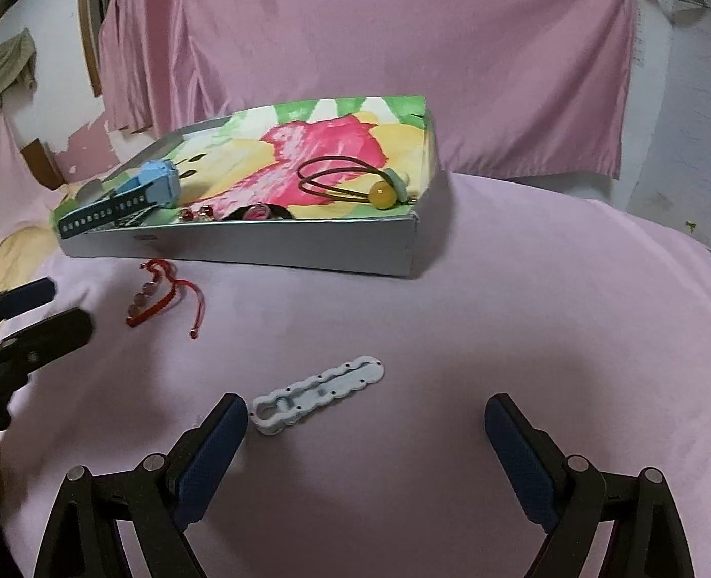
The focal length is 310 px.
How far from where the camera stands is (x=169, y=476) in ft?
0.194

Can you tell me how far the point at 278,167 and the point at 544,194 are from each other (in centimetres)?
23.7

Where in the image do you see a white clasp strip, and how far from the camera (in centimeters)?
[318, 393], 12.0 centimeters

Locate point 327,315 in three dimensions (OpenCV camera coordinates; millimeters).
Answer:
(-14, 13, 148)

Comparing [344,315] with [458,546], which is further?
[344,315]

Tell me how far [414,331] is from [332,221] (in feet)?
0.201

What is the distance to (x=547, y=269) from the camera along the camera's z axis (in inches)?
6.41

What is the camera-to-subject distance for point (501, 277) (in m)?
0.160

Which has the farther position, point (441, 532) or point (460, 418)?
point (460, 418)

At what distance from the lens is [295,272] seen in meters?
0.169

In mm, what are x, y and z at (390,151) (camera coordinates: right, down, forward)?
(31, -127, 267)

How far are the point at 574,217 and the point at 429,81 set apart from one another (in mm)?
761

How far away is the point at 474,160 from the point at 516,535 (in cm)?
94.5

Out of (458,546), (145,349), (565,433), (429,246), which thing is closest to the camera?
(458,546)

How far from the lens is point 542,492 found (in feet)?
0.186

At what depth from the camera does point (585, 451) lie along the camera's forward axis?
0.298 feet

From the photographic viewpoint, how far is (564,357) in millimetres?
123

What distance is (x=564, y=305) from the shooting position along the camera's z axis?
0.144m
